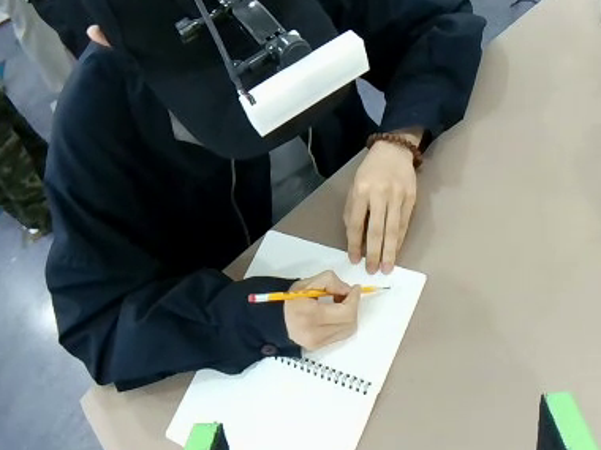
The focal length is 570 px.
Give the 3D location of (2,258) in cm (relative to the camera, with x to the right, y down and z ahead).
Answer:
(-122.3, 12.4, 212.6)

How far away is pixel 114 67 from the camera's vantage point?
59.5cm

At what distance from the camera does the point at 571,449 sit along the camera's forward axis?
0.318ft

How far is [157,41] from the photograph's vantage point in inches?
16.23

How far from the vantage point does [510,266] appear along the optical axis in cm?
58.5

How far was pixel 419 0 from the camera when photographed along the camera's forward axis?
0.679 m

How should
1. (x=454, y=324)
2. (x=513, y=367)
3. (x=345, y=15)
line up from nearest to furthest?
(x=513, y=367), (x=454, y=324), (x=345, y=15)

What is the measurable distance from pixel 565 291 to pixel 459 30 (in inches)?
13.65

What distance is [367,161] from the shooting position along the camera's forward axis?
2.102ft

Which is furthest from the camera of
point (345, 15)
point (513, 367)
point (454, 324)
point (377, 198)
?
point (345, 15)

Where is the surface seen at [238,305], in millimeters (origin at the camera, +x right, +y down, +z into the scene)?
(-66, 84, 590)

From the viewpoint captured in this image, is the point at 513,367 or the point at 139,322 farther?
the point at 139,322

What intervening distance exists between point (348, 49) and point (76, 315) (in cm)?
46.0

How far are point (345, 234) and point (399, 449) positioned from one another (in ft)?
0.840

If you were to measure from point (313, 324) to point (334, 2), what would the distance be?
14.86 inches

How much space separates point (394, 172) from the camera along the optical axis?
62.9cm

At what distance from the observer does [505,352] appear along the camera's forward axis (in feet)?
1.777

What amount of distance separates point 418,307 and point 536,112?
29.5 centimetres

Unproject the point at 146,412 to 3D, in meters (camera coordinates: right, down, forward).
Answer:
(-0.185, 0.221, 0.637)

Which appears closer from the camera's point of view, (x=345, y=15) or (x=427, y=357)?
(x=427, y=357)

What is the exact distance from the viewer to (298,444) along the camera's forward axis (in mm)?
563

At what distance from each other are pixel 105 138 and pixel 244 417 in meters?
0.340
